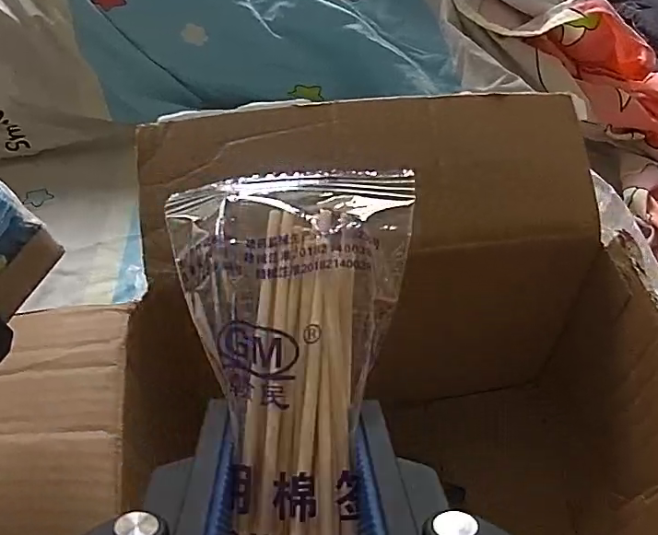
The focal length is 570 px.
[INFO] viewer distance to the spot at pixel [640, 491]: 25.2 centimeters
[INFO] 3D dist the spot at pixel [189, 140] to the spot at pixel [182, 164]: 1.3 centimeters
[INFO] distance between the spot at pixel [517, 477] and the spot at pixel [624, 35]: 48.1 centimeters
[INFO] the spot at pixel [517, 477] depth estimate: 33.8 centimeters
